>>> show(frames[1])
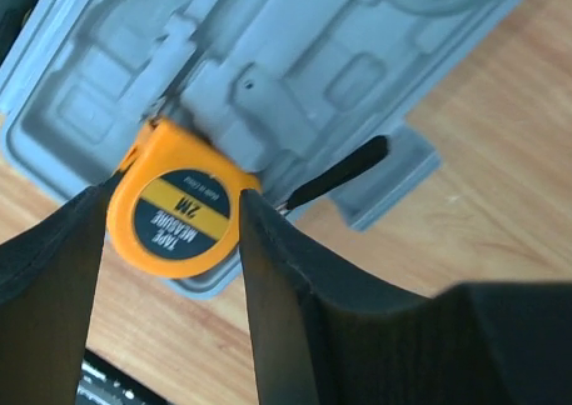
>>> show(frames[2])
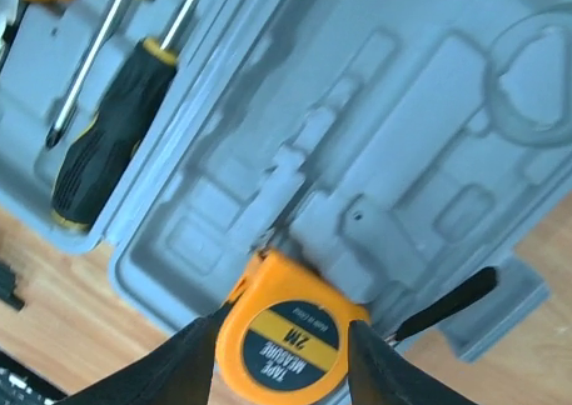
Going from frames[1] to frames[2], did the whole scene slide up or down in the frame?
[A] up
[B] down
B
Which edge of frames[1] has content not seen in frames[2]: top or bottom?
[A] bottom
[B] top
A
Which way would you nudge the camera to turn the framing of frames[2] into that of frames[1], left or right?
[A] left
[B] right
B
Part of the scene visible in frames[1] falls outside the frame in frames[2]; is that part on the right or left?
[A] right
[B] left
A
